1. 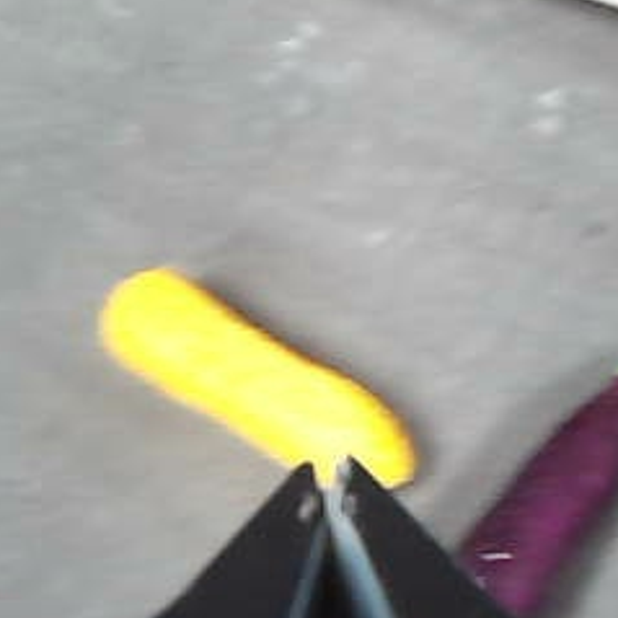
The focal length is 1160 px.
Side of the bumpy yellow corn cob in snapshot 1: left.
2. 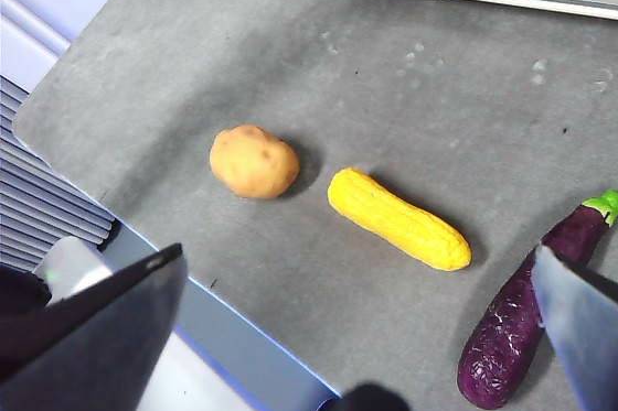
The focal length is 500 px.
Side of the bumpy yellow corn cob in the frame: right.
